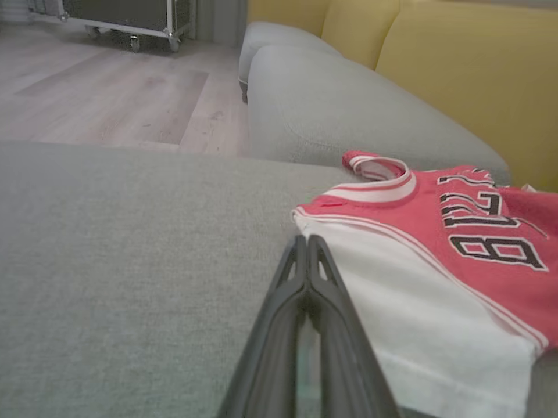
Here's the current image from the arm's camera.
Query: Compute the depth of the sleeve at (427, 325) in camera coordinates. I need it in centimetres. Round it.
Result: Close to 12 cm.
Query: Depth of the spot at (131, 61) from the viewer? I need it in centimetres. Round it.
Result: About 195 cm from the camera.
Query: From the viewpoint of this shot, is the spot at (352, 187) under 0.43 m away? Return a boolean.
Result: True
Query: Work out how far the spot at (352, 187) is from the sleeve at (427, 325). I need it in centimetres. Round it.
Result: The distance is about 13 cm.
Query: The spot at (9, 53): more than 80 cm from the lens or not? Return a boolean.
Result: True
